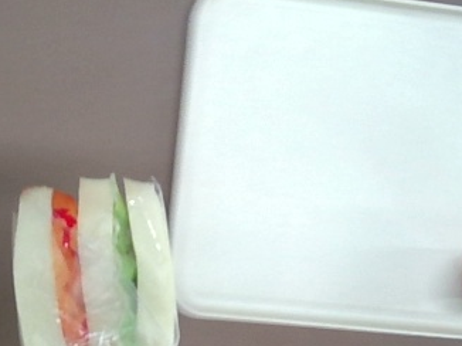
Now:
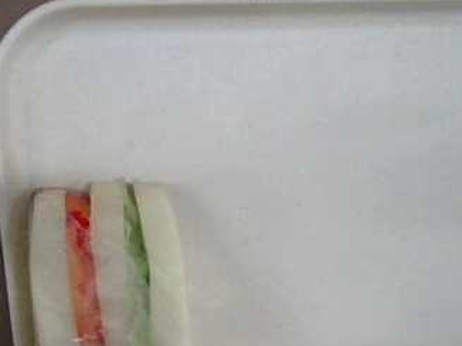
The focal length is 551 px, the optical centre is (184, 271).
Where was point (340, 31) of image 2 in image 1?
[360, 13]
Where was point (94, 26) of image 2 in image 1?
out of view
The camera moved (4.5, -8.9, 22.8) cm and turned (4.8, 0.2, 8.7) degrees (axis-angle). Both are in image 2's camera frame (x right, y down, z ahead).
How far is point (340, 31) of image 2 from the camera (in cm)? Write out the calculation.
In image 1: (360, 13)
Lens distortion: small
Without the rotation = (360, 13) rotated by (-4.8, -0.2, -8.7) degrees = (315, 45)
Shift in x = 315 - 340 = -25 px
Pixels from centre = 315 - 184 = 131 px
Depth = (focal length * move right - pixels from centre * move ahead) / shift = (551 * 4.5 - 131 * 22.8) / (-25) = (2479.5 - 2986.8) / (-25) = -507.3 / (-25) = 20.3 cm
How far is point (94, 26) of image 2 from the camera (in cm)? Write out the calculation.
In image 1: out of view, so can't triangulate
Estimated depth ≈ 19.5 cm
